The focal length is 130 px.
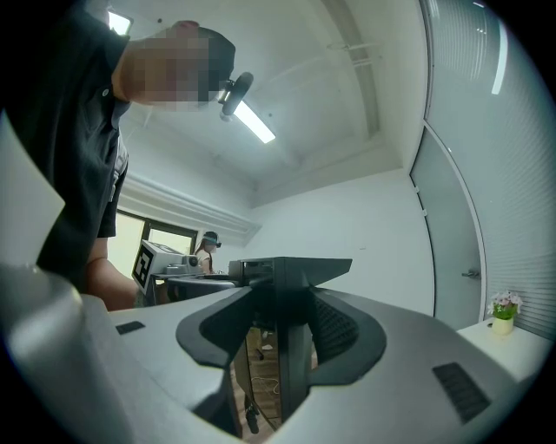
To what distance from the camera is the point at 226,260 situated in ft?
8.572

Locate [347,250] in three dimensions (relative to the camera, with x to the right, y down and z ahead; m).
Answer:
(0.989, 0.418, 1.745)

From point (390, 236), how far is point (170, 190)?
9.907ft

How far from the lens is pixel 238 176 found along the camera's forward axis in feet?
10.079

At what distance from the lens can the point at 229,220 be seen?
7.843 ft

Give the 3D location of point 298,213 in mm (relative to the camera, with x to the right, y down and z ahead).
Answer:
(357, -141, 2437)

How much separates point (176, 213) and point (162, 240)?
602mm

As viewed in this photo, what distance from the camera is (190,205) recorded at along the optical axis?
1.767 m

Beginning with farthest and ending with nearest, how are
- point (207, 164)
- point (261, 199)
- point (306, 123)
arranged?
point (261, 199) > point (207, 164) > point (306, 123)

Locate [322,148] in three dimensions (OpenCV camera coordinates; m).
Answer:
(0.936, -1.572, 2.548)

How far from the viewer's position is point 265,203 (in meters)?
3.060

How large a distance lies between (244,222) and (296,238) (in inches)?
42.79

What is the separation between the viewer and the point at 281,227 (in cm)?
257.6

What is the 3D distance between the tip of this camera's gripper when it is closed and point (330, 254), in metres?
1.984

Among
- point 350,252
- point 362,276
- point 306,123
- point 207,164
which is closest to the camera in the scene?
point 362,276

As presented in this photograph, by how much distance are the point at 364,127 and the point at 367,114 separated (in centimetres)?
25.6

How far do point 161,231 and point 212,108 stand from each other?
232.8cm

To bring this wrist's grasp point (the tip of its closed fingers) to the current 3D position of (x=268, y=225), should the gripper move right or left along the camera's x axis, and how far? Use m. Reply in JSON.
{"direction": "left", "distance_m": 0.236}

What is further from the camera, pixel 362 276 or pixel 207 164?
pixel 207 164

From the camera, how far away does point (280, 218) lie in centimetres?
265.5

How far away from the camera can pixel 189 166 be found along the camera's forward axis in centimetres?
216.8

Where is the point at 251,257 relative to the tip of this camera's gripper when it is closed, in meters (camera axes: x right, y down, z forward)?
(-0.605, 0.737, 2.684)

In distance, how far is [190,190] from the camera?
2.164 metres

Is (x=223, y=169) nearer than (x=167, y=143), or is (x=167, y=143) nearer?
(x=167, y=143)

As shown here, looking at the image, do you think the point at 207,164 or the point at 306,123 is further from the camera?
the point at 207,164

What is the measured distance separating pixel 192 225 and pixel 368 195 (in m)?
3.114

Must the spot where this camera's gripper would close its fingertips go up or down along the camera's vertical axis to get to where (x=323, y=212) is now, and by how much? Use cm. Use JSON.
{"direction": "up", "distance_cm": 19.5}
